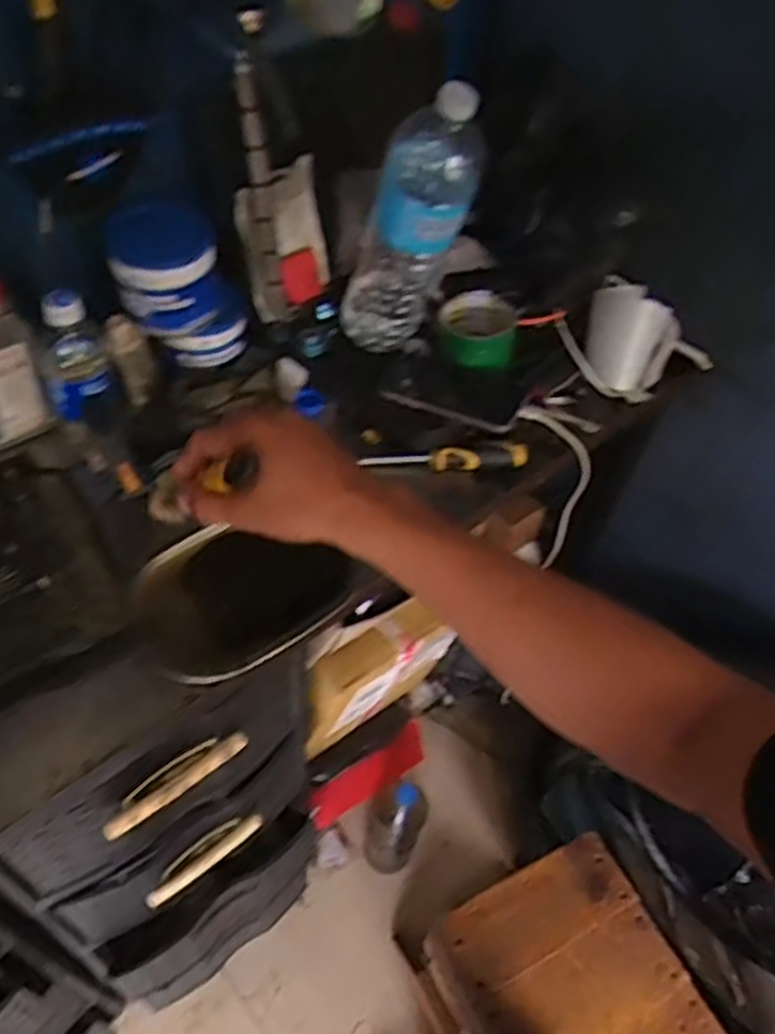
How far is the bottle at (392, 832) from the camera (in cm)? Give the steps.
Edges: (412, 780), (372, 868)
Real span ~ 16.1 cm
Span in pixels = sqrt((412 - 372)**2 + (868 - 780)**2) = 97 px
Focal length ~ 780 px
Distance = focal length * real span / span in pixels = 780 * 16.1 / 97 = 129.5 cm
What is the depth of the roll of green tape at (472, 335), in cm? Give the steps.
Edges: (436, 329), (517, 329)
Real span ~ 9.0 cm
Span in pixels = 517 - 436 = 81 px
Distance = focal length * real span / span in pixels = 780 * 9.0 / 81 = 86.7 cm
